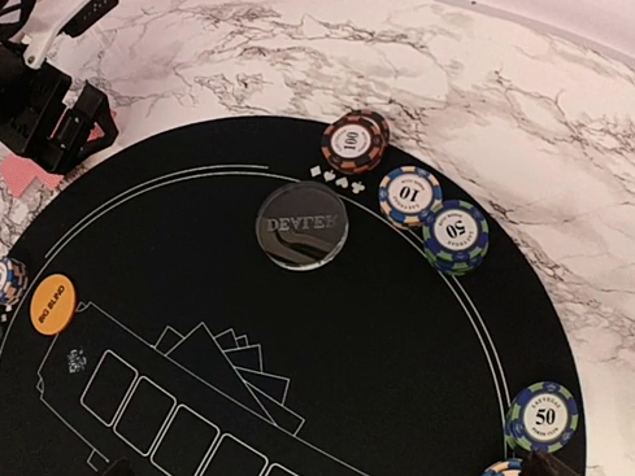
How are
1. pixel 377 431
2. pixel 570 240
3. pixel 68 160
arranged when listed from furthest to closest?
pixel 68 160 > pixel 570 240 > pixel 377 431

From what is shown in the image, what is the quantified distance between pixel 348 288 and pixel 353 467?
108mm

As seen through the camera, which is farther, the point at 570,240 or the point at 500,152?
the point at 500,152

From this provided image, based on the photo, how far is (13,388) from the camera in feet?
0.945

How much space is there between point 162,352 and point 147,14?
373 mm

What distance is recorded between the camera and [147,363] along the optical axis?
0.911 ft

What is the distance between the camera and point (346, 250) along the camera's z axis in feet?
0.933

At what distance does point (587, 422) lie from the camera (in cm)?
21.8

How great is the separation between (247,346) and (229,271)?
2.07 inches

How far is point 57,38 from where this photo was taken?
1.529 feet

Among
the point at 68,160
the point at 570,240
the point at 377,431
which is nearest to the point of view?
the point at 377,431

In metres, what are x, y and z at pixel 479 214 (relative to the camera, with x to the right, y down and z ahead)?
(0.099, -0.015, 0.261)

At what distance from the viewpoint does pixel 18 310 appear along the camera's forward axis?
0.314 m

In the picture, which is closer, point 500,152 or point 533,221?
point 533,221

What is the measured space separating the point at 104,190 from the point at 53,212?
0.184ft

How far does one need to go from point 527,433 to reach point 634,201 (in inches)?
7.24

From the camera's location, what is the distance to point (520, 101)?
31.1 cm

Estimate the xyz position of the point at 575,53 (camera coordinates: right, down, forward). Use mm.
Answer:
(222, -163, 323)

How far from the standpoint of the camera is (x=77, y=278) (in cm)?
31.5

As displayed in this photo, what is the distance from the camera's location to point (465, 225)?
0.260 m

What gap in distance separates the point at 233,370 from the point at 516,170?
9.12 inches

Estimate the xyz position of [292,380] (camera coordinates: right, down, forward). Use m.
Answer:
(-0.015, 0.085, 0.258)

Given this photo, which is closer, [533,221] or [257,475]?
[257,475]
